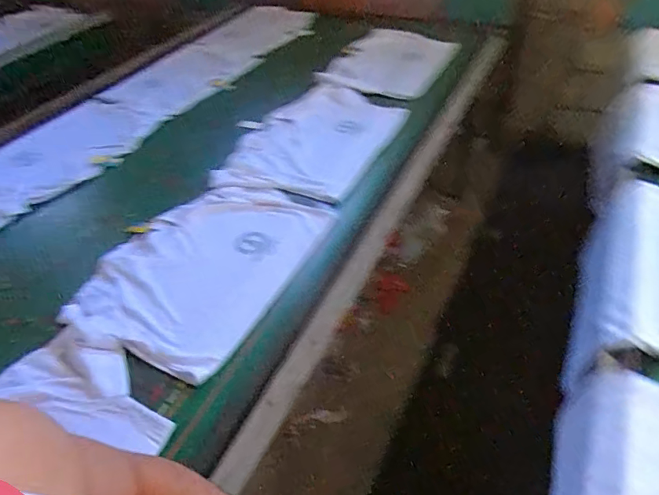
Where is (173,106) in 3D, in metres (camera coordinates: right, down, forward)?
(-0.504, -0.455, 1.478)

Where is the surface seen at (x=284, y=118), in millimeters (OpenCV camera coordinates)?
(-137, -389, 1380)

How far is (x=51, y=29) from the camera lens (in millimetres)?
1458

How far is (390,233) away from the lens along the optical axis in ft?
3.44

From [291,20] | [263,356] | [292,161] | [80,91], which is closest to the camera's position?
[263,356]

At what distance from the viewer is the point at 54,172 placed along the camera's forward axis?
1236 mm

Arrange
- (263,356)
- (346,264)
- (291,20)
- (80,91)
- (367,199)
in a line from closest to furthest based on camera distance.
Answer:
(263,356) → (346,264) → (367,199) → (80,91) → (291,20)

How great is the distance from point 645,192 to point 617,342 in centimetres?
46.5

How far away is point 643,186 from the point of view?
1.06 m

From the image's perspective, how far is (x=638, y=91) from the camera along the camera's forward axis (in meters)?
1.34

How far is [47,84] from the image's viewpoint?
1681 millimetres

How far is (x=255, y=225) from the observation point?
1075 millimetres

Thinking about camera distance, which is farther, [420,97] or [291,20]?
[291,20]

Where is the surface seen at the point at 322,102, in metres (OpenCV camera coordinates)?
(-0.022, -0.448, 1.419)

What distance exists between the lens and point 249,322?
0.88 m

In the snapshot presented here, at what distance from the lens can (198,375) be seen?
0.81 m

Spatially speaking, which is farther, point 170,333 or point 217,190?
point 217,190

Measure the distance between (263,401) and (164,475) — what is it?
1.034 ft

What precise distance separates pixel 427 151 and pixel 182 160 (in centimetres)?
70.9

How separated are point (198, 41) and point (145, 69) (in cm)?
25.2

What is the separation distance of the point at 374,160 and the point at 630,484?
907 mm

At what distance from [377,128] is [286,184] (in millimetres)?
382

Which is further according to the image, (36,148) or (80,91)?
(80,91)
